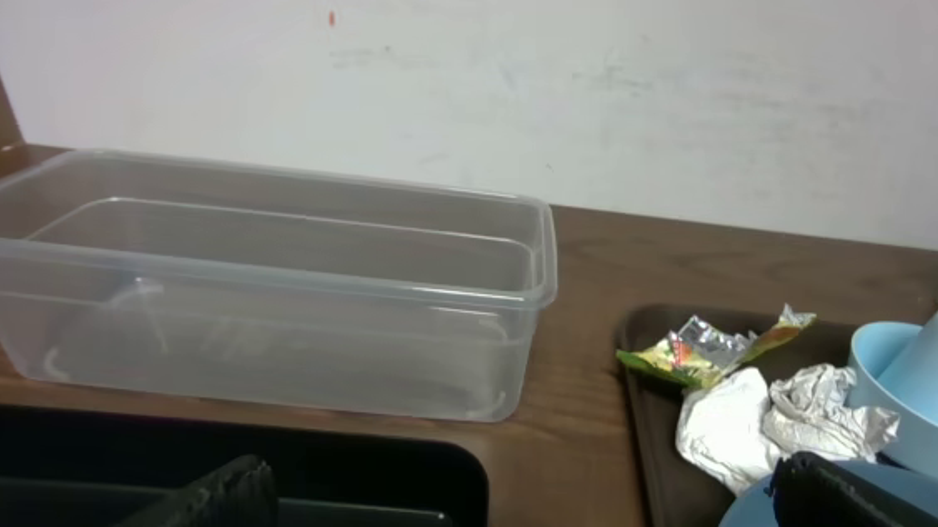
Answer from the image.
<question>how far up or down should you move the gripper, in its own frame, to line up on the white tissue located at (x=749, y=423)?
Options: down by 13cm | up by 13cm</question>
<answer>down by 13cm</answer>
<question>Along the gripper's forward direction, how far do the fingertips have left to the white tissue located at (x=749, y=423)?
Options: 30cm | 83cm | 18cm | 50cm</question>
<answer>18cm</answer>
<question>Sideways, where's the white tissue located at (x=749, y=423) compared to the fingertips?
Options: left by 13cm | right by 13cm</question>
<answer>right by 13cm</answer>
